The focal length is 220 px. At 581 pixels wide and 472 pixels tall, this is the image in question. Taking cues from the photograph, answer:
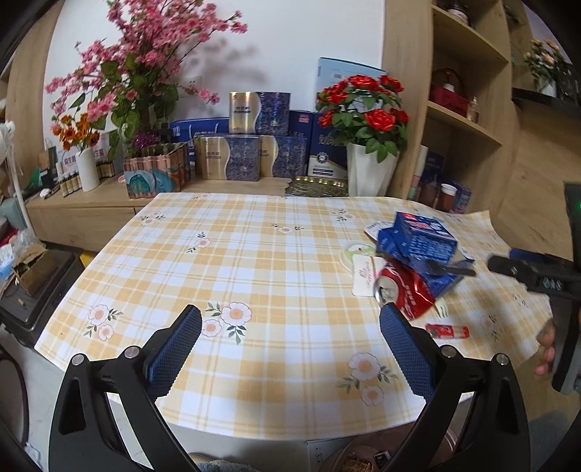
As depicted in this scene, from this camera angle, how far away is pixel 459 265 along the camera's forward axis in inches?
10.01

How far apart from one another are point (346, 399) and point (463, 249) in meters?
0.509

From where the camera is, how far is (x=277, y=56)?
68.2 centimetres

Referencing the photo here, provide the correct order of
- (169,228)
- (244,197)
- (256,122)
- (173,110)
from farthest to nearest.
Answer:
(173,110) → (256,122) → (244,197) → (169,228)

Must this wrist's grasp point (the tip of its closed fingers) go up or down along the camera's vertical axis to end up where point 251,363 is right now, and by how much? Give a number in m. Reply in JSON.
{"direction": "down", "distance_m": 0.099}

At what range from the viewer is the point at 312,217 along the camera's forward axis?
51.7 cm

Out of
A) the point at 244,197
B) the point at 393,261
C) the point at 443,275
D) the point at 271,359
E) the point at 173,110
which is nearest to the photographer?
the point at 271,359

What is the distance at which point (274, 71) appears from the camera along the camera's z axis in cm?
72.2

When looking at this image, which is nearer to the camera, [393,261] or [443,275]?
[443,275]

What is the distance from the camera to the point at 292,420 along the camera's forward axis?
0.166 meters

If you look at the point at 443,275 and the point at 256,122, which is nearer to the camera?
the point at 443,275

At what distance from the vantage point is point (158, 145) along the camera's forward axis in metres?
0.714

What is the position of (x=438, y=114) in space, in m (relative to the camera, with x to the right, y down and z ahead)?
(0.513, -0.437, 0.547)

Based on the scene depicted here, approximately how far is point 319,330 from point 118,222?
79.4 centimetres

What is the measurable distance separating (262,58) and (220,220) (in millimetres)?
741

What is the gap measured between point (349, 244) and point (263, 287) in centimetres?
20.4

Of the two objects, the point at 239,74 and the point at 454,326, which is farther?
the point at 239,74

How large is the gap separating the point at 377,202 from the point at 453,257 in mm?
394

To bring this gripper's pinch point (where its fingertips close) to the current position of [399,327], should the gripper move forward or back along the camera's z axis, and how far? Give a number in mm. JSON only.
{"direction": "back", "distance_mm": 46}

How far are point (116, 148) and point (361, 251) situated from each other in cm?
103.9

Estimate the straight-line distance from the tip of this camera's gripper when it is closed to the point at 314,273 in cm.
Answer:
22.7

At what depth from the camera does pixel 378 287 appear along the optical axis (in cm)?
30.2

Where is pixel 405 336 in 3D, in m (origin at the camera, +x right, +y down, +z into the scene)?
(0.049, 0.040, 0.078)

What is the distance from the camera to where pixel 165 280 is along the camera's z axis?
12.02 inches

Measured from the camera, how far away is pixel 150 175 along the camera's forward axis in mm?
591

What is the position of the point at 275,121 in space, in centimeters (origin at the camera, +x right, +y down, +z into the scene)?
(-4.6, -41.8, 70.0)

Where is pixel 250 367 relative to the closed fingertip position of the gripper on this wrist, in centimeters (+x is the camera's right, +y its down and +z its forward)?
(-4.1, 10.2, 8.3)
